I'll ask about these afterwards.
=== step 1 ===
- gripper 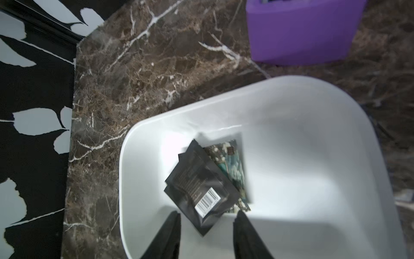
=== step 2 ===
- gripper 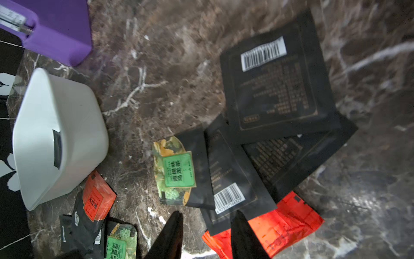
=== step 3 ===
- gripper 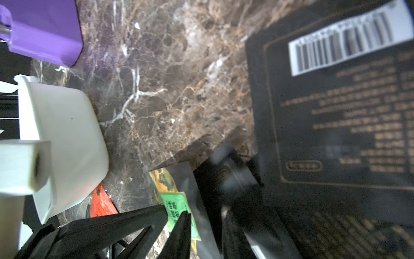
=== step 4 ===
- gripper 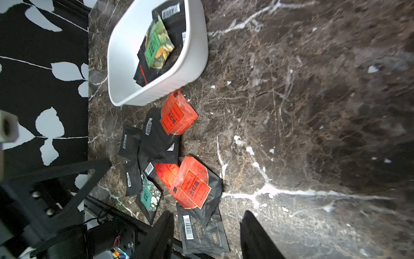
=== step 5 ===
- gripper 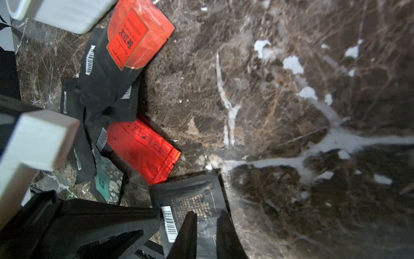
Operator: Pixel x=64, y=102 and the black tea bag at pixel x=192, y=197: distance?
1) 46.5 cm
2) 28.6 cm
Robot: 2
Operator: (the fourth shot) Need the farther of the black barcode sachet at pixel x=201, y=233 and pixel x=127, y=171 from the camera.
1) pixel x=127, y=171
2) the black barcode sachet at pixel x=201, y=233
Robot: 1
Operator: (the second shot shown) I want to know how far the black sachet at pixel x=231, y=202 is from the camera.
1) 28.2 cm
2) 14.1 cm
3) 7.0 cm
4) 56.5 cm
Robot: 2
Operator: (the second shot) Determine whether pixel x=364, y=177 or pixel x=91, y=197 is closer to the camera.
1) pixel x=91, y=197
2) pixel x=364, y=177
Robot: 2
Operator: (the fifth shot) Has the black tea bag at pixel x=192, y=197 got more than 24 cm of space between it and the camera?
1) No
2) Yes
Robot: 1
